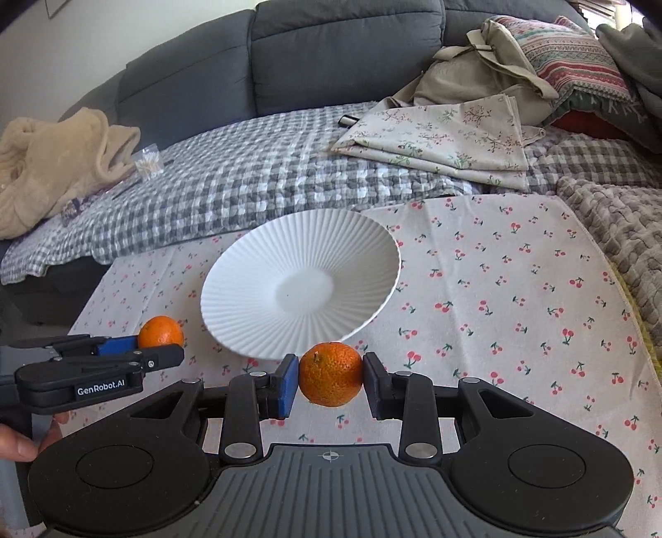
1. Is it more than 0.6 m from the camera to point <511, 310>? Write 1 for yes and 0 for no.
0
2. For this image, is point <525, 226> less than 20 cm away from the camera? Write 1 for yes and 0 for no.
0
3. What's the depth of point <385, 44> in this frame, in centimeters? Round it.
Somewhere near 63 cm.
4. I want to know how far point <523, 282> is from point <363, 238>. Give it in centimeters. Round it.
Straight line: 18 cm.
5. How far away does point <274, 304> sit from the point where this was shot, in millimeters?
Its depth is about 335 mm.
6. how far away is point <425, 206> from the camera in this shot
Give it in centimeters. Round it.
38 cm from the camera.
